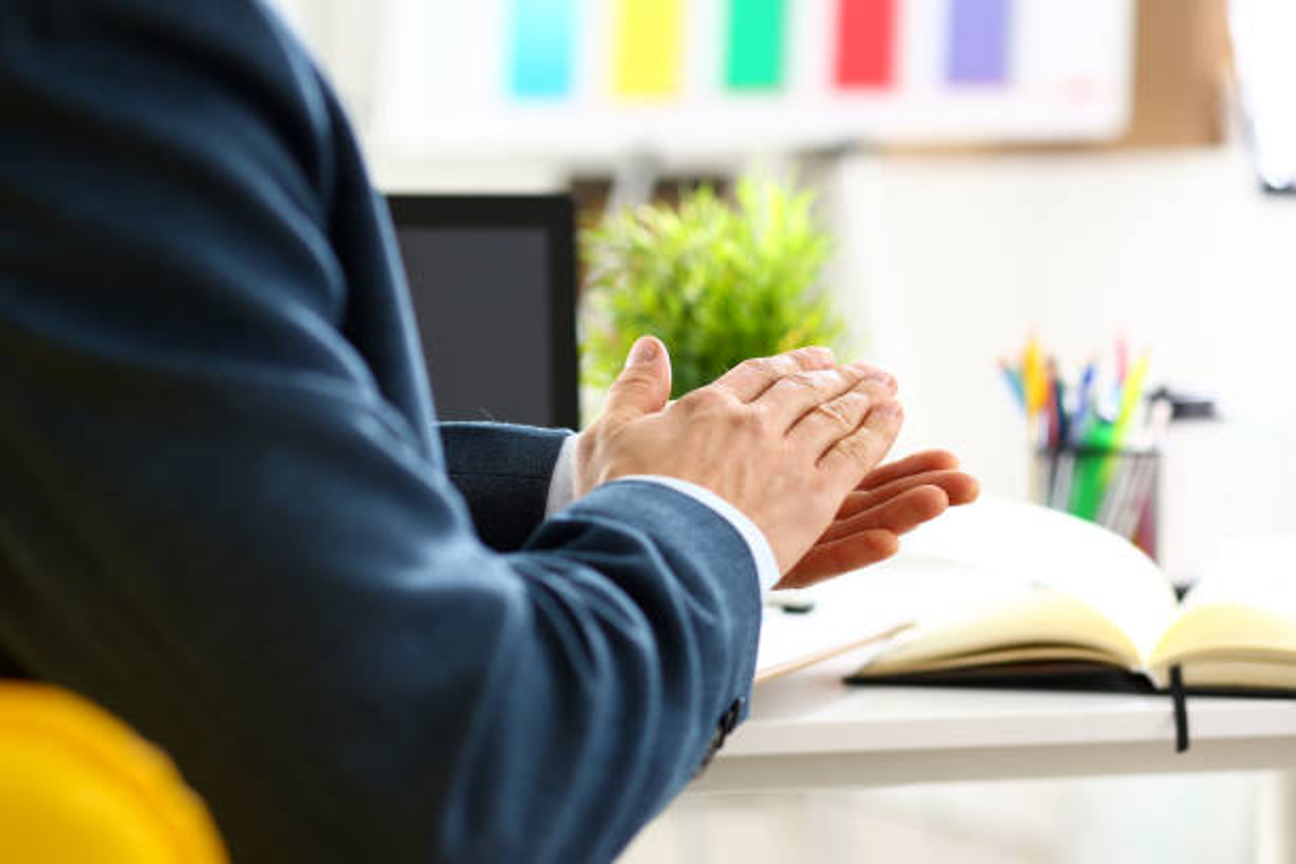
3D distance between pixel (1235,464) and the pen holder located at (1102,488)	0.09 meters
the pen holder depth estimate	1.42 meters
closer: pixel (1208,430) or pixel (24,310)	Pixel (24,310)
